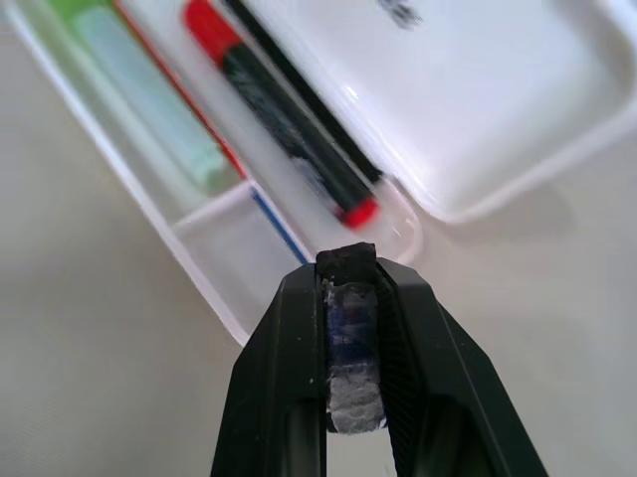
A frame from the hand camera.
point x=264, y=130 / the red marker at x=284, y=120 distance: 14 millimetres
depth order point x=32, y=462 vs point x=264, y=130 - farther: point x=264, y=130
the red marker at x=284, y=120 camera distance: 156 millimetres
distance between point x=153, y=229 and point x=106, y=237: 16 millimetres
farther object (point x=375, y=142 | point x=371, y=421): point x=375, y=142
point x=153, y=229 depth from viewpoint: 148 millimetres
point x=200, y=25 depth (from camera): 159 millimetres
